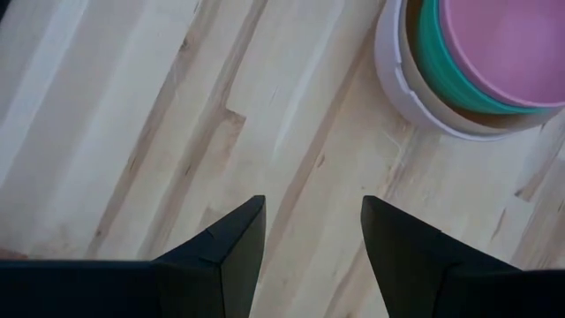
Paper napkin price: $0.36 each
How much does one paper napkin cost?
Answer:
One paper napkin costs $0.36.
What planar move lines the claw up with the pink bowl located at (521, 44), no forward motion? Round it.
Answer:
The offset is 0.18 meters right and 0.07 meters up.
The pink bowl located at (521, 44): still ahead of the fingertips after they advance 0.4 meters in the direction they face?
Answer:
No
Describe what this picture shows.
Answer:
A dark, open gripper is above a light wooden surface, with a nested stack of pink, green, beige and pale-coloured bowls at the top right.
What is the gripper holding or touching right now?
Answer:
Nothing, it is empty.
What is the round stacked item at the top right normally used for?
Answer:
It is normally used for holding or serving food.
